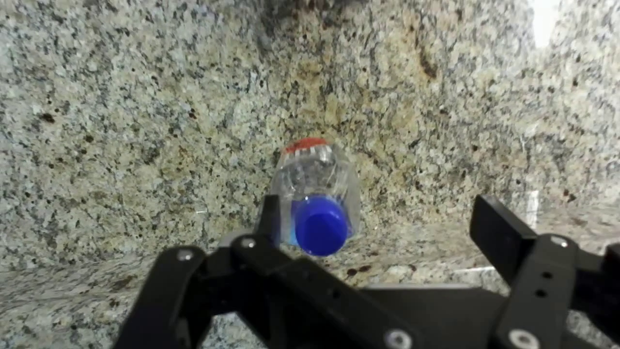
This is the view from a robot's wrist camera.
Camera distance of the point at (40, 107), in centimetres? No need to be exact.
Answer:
About 35 cm
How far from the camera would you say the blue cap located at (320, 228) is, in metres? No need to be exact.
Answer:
About 0.20 m
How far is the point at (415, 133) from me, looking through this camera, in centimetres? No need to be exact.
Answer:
About 37 cm
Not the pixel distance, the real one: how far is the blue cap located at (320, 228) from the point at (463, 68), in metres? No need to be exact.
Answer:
About 0.26 m
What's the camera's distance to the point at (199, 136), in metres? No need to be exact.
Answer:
About 0.36 m
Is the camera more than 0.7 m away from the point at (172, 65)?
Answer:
No
